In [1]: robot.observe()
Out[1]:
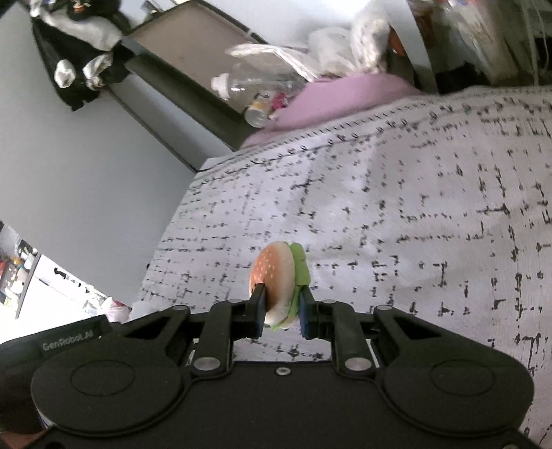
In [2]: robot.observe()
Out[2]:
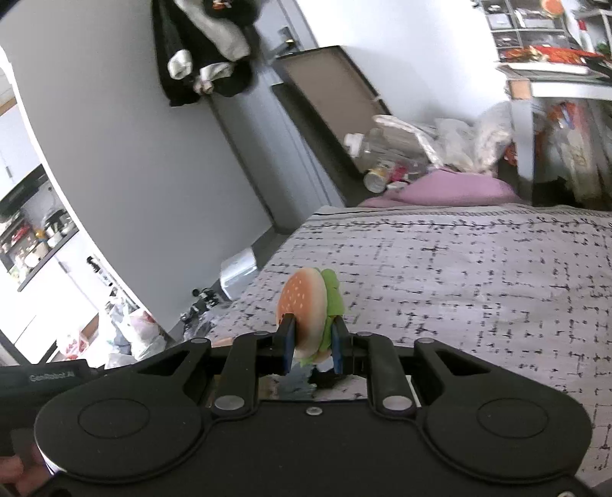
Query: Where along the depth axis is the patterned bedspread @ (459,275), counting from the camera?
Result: 0.377m
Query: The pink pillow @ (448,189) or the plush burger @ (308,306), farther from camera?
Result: The pink pillow
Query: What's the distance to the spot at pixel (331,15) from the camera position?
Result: 0.754m
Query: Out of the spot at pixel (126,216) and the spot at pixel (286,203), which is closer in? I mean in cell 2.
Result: The spot at pixel (126,216)
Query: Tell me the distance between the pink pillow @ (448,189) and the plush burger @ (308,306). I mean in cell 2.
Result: 0.530m
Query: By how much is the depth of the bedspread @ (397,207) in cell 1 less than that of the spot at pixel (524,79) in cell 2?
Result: 0.073m
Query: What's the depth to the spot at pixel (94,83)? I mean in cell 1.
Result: 0.804m
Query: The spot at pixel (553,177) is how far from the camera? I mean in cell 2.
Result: 0.674m
